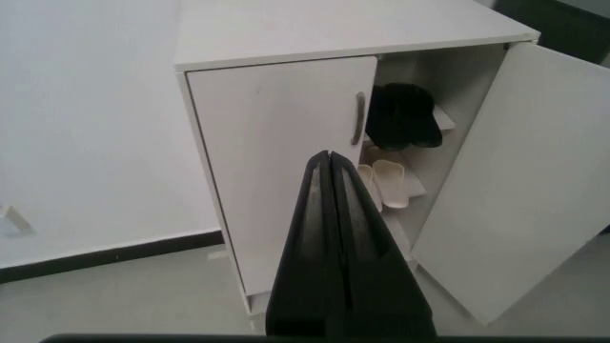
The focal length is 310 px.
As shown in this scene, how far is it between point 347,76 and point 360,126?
0.302 ft

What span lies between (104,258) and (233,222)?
2.360 ft

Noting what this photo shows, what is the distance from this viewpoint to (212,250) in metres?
1.129

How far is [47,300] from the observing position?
1.001 metres

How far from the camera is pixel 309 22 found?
0.479m

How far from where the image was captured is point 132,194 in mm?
915

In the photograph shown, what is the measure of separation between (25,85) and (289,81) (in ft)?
1.984

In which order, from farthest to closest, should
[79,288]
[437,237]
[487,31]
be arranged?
1. [79,288]
2. [437,237]
3. [487,31]

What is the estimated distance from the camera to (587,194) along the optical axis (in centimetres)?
50.9

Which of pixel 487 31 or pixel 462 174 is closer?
pixel 487 31

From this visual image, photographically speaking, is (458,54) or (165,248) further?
(165,248)

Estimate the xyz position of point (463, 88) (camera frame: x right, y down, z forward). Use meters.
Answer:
(0.339, -0.187, 0.662)

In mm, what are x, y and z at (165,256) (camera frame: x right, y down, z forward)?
(-491, 285, 1108)

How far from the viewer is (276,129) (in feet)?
1.609

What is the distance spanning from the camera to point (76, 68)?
65.2cm

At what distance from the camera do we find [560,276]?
112.7 centimetres

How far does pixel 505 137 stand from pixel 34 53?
929 mm

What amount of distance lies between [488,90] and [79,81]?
0.840 metres

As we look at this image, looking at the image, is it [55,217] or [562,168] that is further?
[55,217]

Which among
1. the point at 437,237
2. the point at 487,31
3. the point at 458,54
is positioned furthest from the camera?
the point at 437,237

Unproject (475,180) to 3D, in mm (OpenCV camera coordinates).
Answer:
(372, 9, 679)

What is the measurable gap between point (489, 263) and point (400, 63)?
0.538 metres

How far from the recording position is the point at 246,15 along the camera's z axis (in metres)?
0.493
